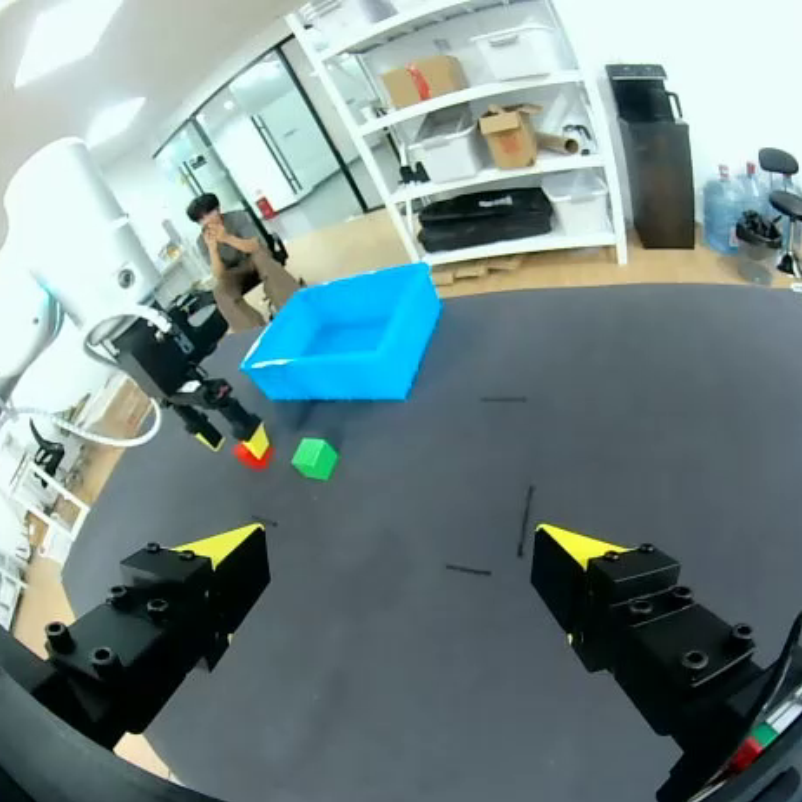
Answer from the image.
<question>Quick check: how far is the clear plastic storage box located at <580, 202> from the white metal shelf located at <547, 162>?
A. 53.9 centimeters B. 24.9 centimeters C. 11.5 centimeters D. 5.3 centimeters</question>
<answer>B.</answer>
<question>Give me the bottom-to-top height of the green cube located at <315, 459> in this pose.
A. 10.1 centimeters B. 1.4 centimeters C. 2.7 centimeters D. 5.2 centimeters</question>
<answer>C.</answer>
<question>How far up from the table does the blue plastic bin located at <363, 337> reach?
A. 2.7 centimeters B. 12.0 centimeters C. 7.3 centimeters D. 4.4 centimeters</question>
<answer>C.</answer>
